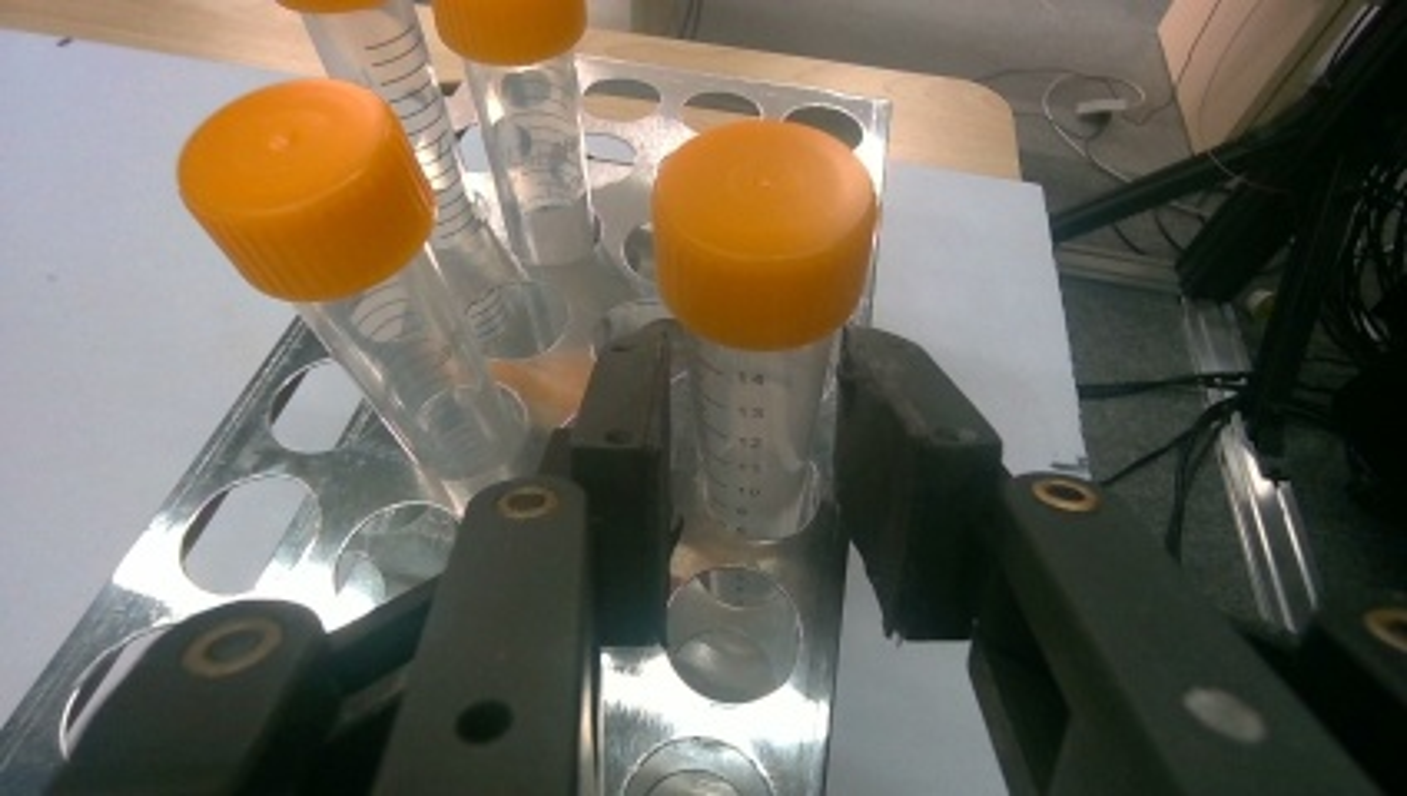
Please work out how wide the orange cap located at x=306, y=190 is. (in inches)
=> 0.8 inches
How far does the camera sit from the orange cap located at x=306, y=190?
[a] 5.4 inches
[b] 3.7 inches
[c] 2.5 inches
=> [c]
Kindly provide the distance between the orange cap located at x=306, y=190 and the orange-capped tube located at x=764, y=207.
[a] 1.6 inches
[b] 2.4 inches
=> [a]
How far off is the orange-capped tube located at x=764, y=207 from whoever took this picture?
[a] 2.5 inches
[b] 1.6 inches
[c] 1.0 inches
=> [a]
